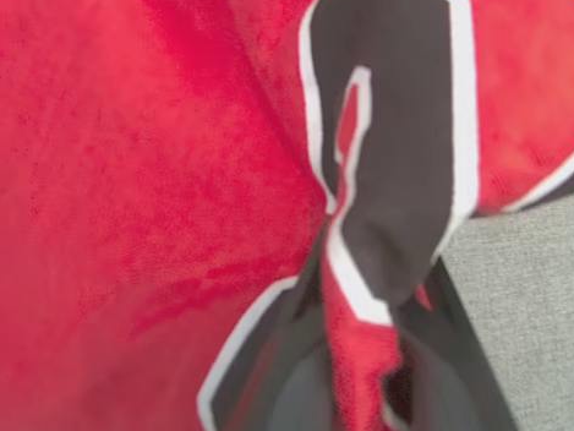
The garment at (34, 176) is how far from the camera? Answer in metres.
Approximately 0.174 m.
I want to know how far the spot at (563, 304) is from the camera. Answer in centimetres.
Approximately 23.5 cm.
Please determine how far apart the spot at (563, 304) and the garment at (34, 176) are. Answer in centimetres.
Approximately 19.7 cm.
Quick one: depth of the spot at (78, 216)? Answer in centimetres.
Approximately 17.0 cm.
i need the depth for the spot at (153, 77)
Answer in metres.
Approximately 0.163 m.
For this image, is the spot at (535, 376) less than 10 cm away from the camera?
No.
